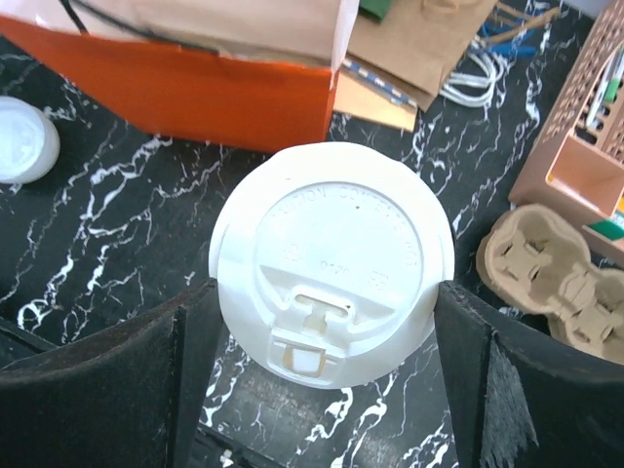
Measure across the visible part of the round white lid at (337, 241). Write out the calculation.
Real size ≈ 8.5 cm
Opposite edges: (284, 378), (373, 150)
Size in pixels = √((373 − 284)² + (378 − 150)²) = 245 px
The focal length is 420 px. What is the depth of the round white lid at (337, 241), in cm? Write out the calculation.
Distance from the camera = focal length × real size ÷ size in pixels = 420 × 8.5 ÷ 245 = 14.6 cm
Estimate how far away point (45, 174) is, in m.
0.475
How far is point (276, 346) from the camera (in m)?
0.145
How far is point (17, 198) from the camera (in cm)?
47.6
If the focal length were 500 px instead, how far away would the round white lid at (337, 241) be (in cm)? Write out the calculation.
Distance from the camera = focal length × real size ÷ size in pixels = 500 × 8.5 ÷ 245 = 17.3 cm
